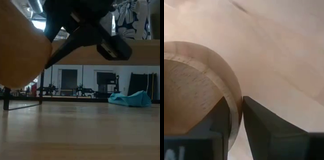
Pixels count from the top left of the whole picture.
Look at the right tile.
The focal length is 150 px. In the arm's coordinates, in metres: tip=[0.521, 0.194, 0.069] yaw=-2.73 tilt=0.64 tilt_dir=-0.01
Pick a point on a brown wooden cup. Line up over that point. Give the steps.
Brown wooden cup: at (166, 95)
Where the gripper would land: (269, 89)
Gap right in the picture ≈ -0.059 m
Gap up in the picture ≈ 0.003 m
Picture right, in the arm's axes = (cos(yaw), sin(yaw)) = (cos(-2.73), sin(-2.73)) = (-0.916, -0.400)
Picture up, in the arm's axes = (-sin(yaw), cos(yaw)) = (0.400, -0.916)
Move = gap right × picture right + gap up × picture up = -0.059 × (-0.916, -0.400) + 0.003 × (0.400, -0.916) = (0.055, 0.021) m
Target = tip + move = (0.521, 0.194) + (0.055, 0.021) = (0.576, 0.215) m
Length of the move = √(0.055² + 0.021²) = 0.059 m
Lined up before moving (within 0.02 m)? 0.059 ≥ 0.02, so no
